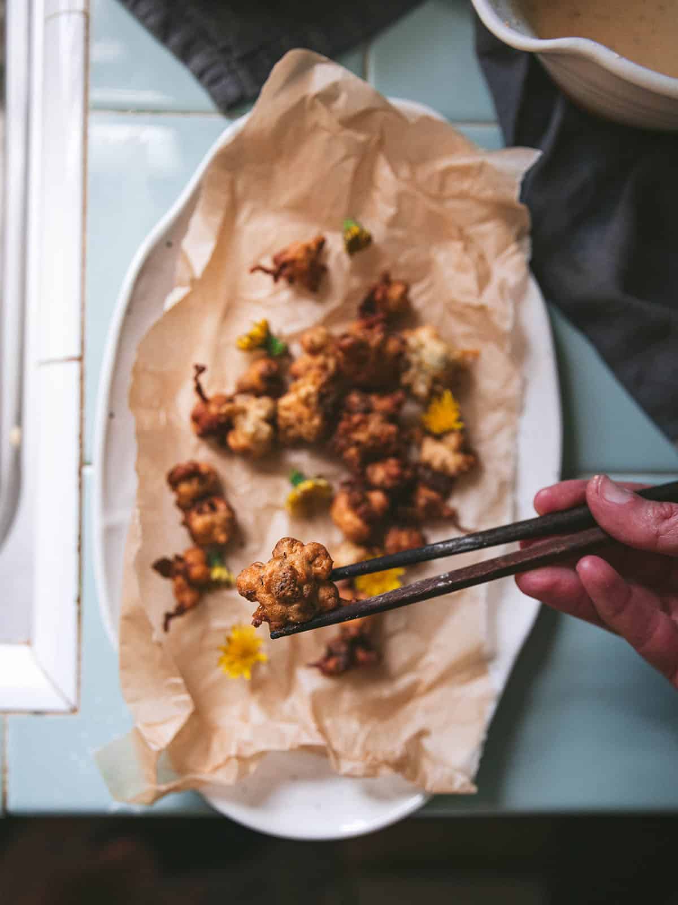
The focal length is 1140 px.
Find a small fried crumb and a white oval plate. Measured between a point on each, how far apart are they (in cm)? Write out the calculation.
Small fried crumb: pixel (298, 264), depth ≈ 52.5 cm
White oval plate: pixel (511, 615), depth ≈ 53.0 cm
Offset across the image ≈ 19.0 cm
Depth offset = 53.0 - 52.5 = 0.5 cm
Distance = √(offset across the image² + depth offset²) = √(19.0² + 0.5²) = 19.0 cm
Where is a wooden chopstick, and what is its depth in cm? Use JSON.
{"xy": [457, 579], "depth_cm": 42.1}
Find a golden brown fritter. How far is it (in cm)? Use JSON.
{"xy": [290, 584], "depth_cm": 41.0}
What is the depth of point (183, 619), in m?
0.53
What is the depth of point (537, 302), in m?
0.53
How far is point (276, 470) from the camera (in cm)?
53.9
